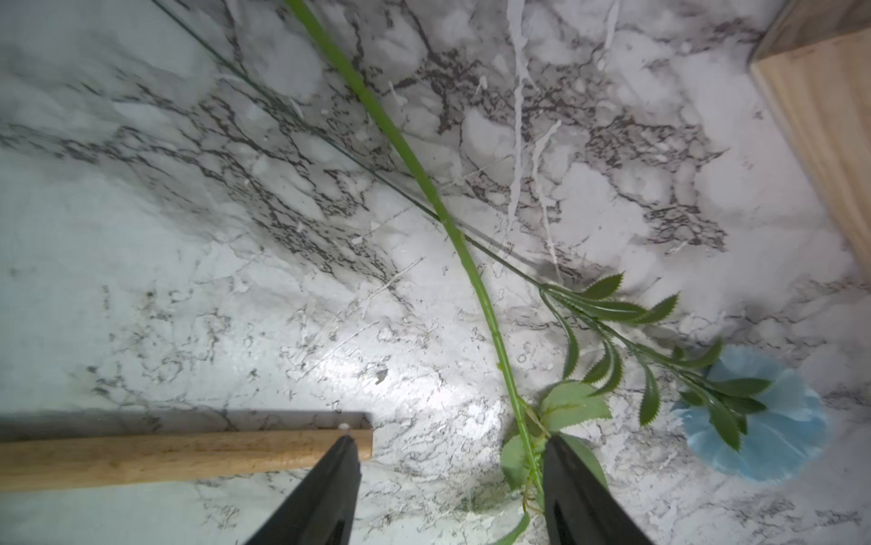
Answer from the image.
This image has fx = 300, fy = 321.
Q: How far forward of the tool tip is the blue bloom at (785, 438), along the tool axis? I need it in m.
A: approx. 0.050 m
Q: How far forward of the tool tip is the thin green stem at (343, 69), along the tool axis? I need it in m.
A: approx. 0.070 m
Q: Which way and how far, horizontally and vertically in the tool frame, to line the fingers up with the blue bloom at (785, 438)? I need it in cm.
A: right: 18.9 cm; down: 6.2 cm
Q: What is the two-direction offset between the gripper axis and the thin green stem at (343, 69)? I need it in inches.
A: left: 1.5 in; up: 4.0 in
